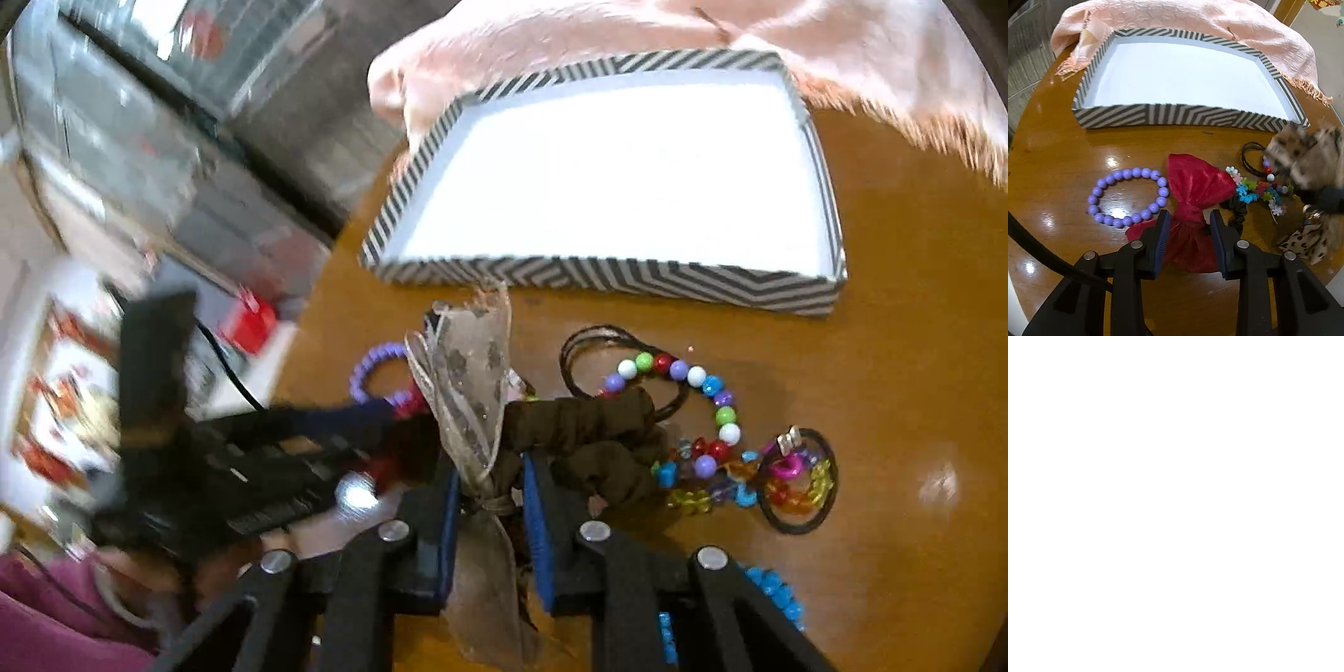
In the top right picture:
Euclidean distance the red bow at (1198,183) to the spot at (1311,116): 358 millimetres
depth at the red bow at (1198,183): 121 millimetres
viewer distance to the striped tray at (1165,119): 165 millimetres
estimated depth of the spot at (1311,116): 259 millimetres
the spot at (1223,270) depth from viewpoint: 61 millimetres
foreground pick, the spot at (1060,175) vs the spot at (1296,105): the spot at (1060,175)
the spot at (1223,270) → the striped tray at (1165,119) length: 148 millimetres
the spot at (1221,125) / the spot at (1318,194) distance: 135 millimetres
